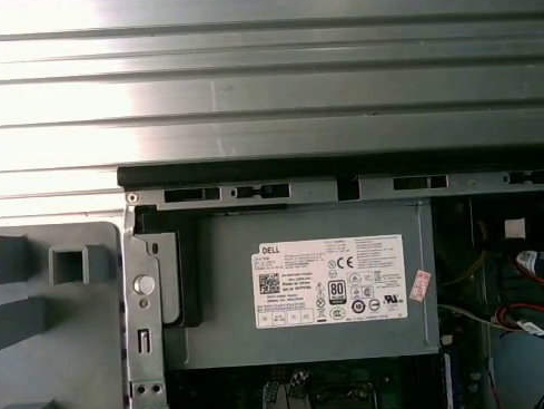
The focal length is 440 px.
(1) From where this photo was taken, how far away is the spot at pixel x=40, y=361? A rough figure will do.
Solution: Measured from the camera, the spot at pixel x=40, y=361 is 35 cm away.
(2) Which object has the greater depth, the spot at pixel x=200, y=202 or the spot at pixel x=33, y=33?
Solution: Comparing how far the spot at pixel x=200, y=202 and the spot at pixel x=33, y=33 are from the camera, the farther is the spot at pixel x=33, y=33.
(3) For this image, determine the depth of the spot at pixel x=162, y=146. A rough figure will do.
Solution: The spot at pixel x=162, y=146 appears at a camera distance of 38 cm.
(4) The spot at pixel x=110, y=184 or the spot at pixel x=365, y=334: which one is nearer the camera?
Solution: Measured from the camera, the closer of the spot at pixel x=110, y=184 and the spot at pixel x=365, y=334 is the spot at pixel x=365, y=334.
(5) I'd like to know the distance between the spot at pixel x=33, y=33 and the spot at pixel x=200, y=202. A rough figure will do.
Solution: The straight-line distance between the spot at pixel x=33, y=33 and the spot at pixel x=200, y=202 is 28 cm.
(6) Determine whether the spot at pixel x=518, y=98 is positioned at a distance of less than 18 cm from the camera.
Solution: no
